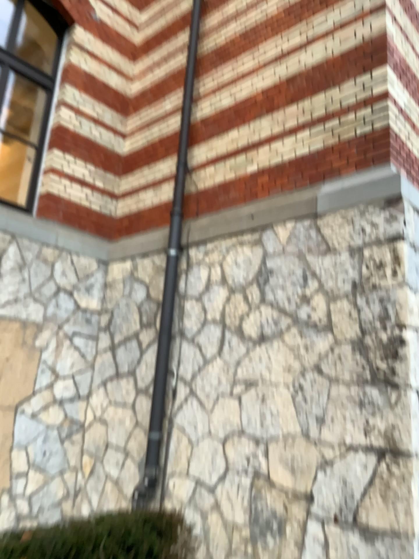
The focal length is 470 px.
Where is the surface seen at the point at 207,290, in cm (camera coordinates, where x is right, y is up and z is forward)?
(-1, -15, 403)

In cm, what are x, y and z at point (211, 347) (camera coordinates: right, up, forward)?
(2, -60, 385)

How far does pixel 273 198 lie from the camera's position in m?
3.84

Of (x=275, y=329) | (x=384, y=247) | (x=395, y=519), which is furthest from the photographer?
(x=275, y=329)

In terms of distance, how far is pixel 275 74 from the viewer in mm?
4207

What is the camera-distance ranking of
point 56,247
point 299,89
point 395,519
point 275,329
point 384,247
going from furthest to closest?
1. point 56,247
2. point 299,89
3. point 275,329
4. point 384,247
5. point 395,519

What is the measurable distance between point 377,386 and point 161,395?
194cm

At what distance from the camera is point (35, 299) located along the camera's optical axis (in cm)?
452

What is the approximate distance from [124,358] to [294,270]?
2089 millimetres

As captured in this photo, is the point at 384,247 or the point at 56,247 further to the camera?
the point at 56,247

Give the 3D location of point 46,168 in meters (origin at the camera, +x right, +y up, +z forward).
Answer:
(-1.71, 1.11, 4.93)

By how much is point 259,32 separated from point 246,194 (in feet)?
5.33

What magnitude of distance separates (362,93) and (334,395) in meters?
2.25

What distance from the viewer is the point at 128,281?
4883 millimetres

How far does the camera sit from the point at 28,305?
4453 mm

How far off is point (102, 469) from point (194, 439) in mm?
1169

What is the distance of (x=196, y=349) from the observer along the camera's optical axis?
13.0ft

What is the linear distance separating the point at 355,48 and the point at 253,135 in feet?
3.49

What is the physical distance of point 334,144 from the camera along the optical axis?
11.8ft

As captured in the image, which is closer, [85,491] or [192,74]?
[85,491]

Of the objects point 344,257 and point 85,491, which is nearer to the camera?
point 344,257

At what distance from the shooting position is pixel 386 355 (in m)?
2.85

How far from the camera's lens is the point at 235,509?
3.29 m
